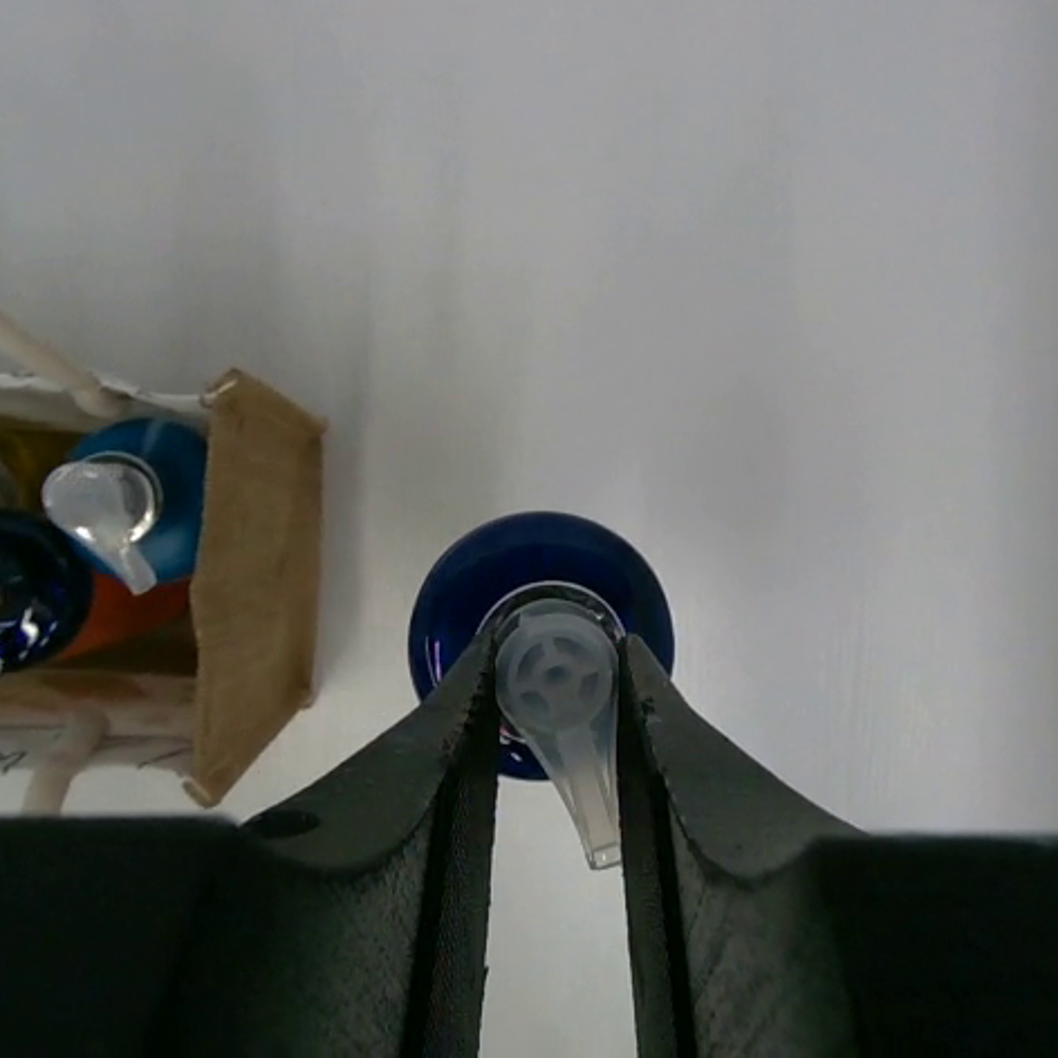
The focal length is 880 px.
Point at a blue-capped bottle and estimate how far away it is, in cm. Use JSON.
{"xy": [124, 496], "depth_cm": 24.8}
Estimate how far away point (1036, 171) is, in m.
0.476
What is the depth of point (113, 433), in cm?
28.3
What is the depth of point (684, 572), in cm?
45.0
